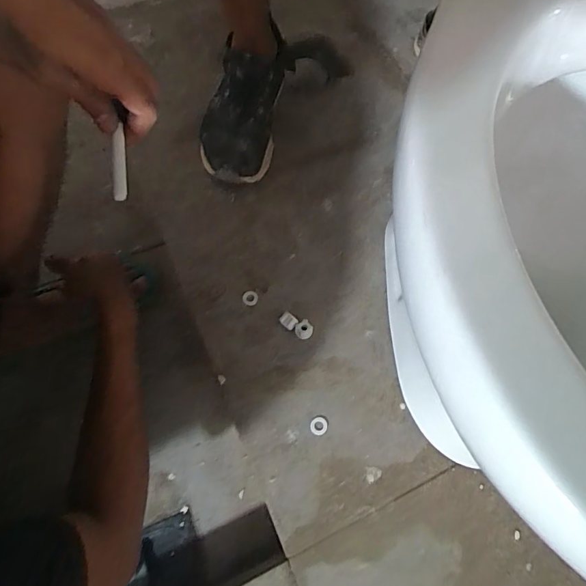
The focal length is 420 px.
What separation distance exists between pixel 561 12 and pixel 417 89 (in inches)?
4.55

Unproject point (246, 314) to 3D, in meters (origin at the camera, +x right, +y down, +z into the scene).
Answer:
(-0.062, 0.029, 0.573)

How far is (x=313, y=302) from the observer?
58.0 cm

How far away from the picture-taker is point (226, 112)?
663 millimetres

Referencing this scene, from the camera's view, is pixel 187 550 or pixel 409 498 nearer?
pixel 409 498

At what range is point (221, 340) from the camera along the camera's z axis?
56.9 cm

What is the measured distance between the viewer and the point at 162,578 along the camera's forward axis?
540 mm

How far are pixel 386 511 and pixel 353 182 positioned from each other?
0.468 m

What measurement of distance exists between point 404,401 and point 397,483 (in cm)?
9.6

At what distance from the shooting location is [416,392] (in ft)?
1.711

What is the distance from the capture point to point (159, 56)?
31.30 inches

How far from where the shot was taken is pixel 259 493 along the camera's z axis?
1.845 ft

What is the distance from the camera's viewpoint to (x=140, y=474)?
47.7cm

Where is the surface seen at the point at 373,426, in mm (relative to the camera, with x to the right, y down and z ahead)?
(100, 165, 512)

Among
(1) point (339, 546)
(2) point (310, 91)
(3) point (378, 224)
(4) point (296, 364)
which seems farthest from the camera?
(2) point (310, 91)

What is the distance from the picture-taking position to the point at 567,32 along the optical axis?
0.880 feet

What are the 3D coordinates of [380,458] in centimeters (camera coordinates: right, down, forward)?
(10.7, 20.0, 50.1)

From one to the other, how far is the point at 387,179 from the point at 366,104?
175mm

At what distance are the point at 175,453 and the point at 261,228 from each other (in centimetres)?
34.5

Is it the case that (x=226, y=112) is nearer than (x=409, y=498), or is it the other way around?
(x=409, y=498)

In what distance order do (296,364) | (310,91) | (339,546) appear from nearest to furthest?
(339,546)
(296,364)
(310,91)

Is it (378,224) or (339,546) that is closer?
(339,546)

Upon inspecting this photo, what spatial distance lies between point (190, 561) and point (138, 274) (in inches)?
16.16
